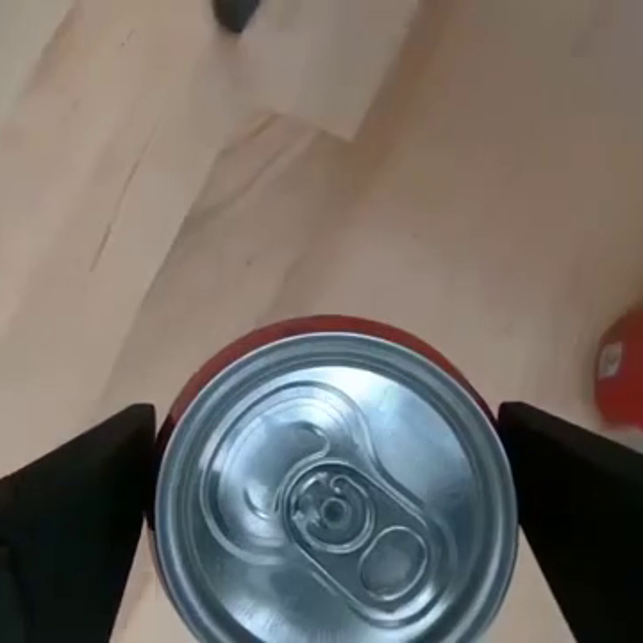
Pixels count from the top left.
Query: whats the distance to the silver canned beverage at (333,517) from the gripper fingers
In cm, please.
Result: roughly 2.2 cm
